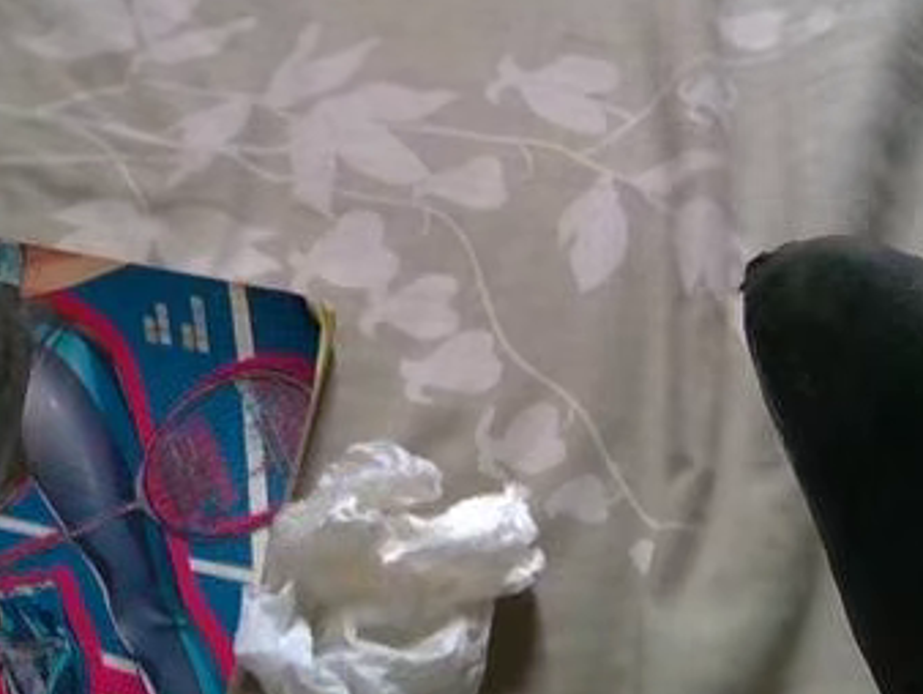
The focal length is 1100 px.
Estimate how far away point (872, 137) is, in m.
0.333
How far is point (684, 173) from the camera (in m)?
0.332
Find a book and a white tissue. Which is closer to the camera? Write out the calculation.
Book: at (167, 422), depth ≈ 29.0 cm
White tissue: at (364, 632), depth ≈ 24.9 cm
Compare the depths: 24.9 < 29.0
Closer to the camera: white tissue
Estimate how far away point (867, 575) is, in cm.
8.5
